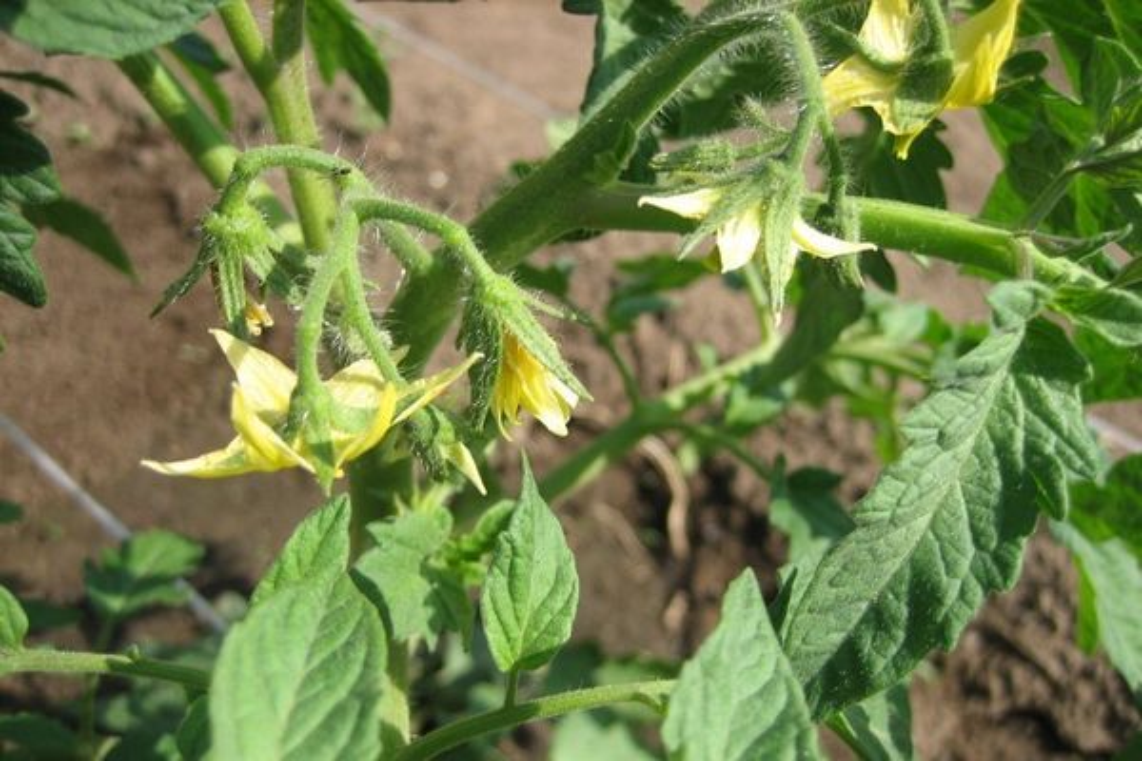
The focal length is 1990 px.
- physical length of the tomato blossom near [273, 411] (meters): 0.03
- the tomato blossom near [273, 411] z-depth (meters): 0.17
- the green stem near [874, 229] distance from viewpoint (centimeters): 18
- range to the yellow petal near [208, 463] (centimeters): 16
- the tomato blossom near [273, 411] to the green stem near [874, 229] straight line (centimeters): 6
